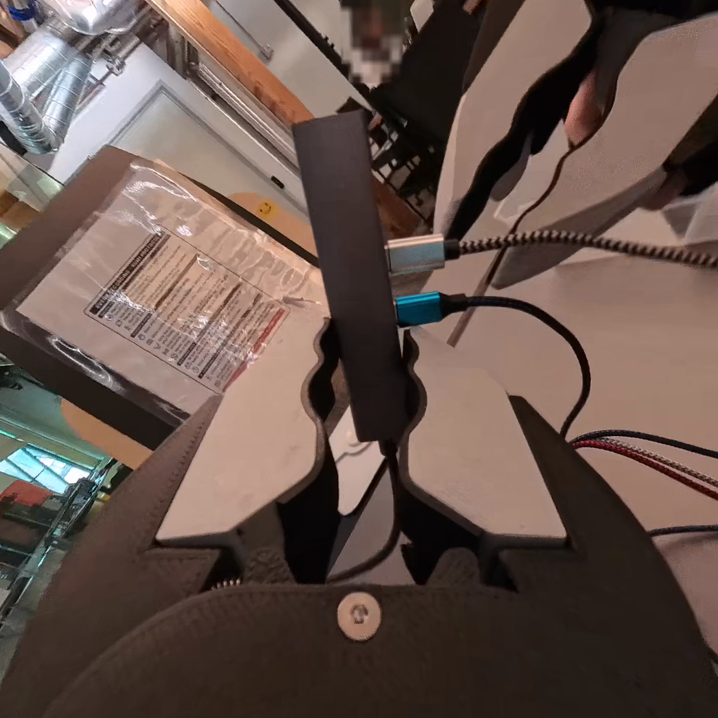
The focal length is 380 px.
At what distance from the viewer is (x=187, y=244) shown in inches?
17.41

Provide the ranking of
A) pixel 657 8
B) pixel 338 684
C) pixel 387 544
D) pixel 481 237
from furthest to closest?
pixel 481 237, pixel 387 544, pixel 657 8, pixel 338 684

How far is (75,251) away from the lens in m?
0.419

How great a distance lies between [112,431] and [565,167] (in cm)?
46.1

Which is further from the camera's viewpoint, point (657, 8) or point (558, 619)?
point (657, 8)

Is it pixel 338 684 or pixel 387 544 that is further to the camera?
pixel 387 544

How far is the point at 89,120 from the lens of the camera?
3288mm

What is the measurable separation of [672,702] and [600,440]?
0.283 meters

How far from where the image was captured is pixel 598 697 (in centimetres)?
4.3

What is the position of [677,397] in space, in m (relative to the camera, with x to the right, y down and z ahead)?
(0.230, 0.027, 0.264)

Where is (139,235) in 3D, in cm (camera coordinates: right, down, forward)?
(-24.7, -14.0, 43.3)

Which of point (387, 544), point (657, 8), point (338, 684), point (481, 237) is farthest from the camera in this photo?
point (481, 237)

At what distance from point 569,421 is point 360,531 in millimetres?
268

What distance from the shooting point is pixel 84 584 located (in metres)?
0.059

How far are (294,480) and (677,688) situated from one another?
0.061 meters

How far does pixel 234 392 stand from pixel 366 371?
4.7 cm

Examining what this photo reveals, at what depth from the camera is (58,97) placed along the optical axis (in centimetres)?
278.3

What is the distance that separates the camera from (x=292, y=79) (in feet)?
15.241

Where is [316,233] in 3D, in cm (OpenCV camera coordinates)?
(-1.3, -3.8, 11.4)

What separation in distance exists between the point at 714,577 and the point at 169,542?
0.911ft

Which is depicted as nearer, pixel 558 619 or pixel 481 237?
pixel 558 619

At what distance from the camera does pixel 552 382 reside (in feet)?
1.165

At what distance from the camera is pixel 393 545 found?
15.50 inches
